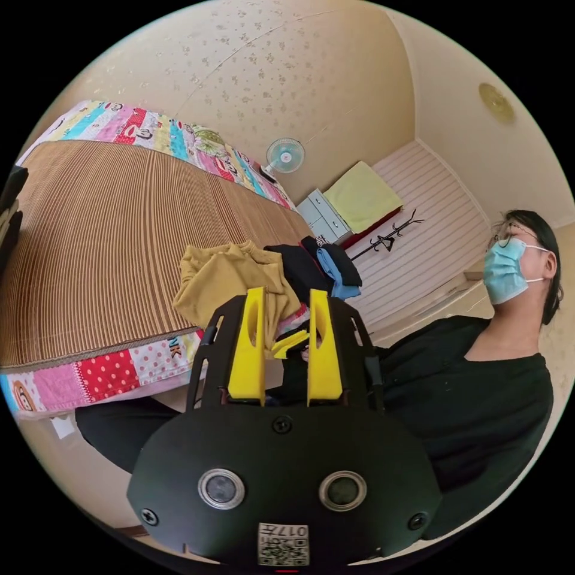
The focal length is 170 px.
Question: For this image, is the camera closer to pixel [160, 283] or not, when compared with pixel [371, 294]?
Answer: Yes.

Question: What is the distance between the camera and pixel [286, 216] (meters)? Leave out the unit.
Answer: 1.40

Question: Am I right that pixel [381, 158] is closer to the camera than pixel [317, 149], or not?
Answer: No.

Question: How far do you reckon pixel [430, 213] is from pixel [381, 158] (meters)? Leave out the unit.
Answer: 1.43

